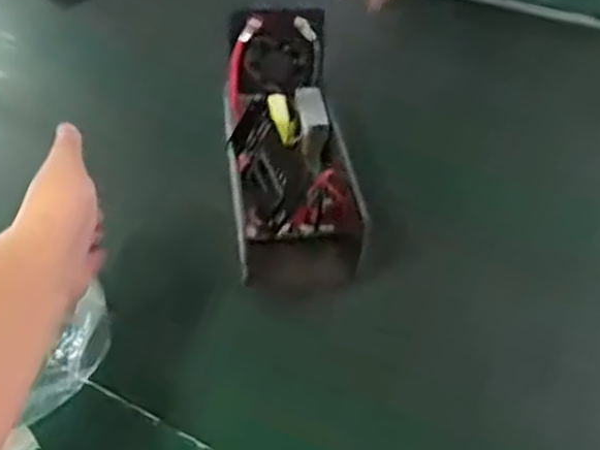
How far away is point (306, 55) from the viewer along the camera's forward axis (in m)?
0.829

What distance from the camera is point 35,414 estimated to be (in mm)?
521

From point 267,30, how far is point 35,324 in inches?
19.31

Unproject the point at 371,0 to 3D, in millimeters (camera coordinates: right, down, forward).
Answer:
(84, -271, 967)

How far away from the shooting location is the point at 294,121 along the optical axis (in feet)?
2.508

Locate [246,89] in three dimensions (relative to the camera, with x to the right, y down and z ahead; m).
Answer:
(-0.059, -0.145, 0.836)

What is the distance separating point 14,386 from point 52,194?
0.478 ft

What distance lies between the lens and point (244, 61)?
82.7cm

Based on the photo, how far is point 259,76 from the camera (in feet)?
2.732

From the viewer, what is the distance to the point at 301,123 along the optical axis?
2.467ft

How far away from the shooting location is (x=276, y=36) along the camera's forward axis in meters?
0.823

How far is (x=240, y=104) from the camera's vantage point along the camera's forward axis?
0.837 metres

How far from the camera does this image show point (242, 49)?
82.3 centimetres

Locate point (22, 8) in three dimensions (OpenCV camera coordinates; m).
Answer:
(-0.428, -0.334, 1.173)

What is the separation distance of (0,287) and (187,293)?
44.2 cm
